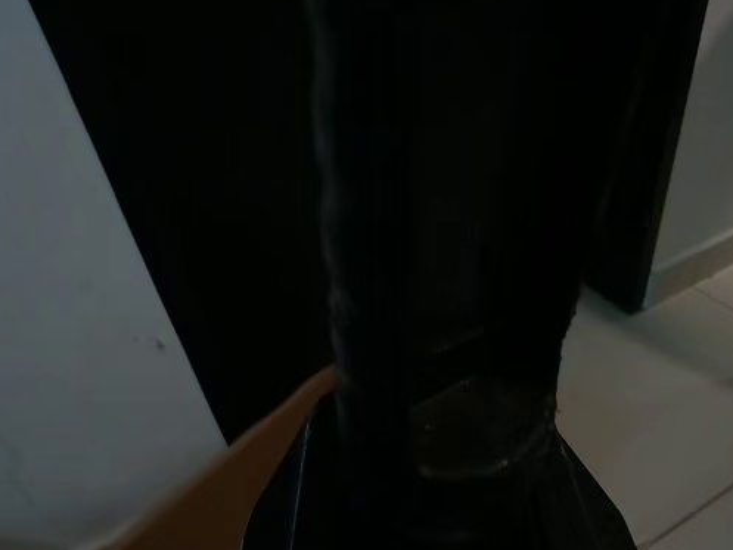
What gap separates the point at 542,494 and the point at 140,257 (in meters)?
0.574

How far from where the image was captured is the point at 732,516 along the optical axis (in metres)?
0.788

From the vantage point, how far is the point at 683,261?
1075mm

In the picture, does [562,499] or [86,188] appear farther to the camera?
[86,188]

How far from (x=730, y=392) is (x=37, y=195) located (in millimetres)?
983

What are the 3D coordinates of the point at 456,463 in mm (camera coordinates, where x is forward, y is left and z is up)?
(62, -10, -20)

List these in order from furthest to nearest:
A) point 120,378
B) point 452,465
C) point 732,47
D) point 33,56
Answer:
point 732,47, point 120,378, point 33,56, point 452,465

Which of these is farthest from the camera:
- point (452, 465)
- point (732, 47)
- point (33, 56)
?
point (732, 47)

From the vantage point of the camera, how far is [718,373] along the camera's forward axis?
950 millimetres

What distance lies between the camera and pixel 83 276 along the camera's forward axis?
1.847 feet

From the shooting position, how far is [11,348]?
563 mm

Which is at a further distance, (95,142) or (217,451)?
(217,451)

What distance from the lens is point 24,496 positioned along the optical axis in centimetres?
65.7

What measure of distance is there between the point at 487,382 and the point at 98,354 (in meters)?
0.624

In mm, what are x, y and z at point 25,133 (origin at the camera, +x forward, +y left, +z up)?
(480, 276, 115)

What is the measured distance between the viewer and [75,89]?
1.617 ft

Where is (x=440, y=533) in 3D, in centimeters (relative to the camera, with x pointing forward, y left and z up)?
(6.5, -0.8, -2.9)

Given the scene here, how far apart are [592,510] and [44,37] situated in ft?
1.732

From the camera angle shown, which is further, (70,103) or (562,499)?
(70,103)

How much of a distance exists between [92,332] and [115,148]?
0.191 m

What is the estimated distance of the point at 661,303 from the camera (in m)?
1.098

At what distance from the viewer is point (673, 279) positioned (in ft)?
3.559
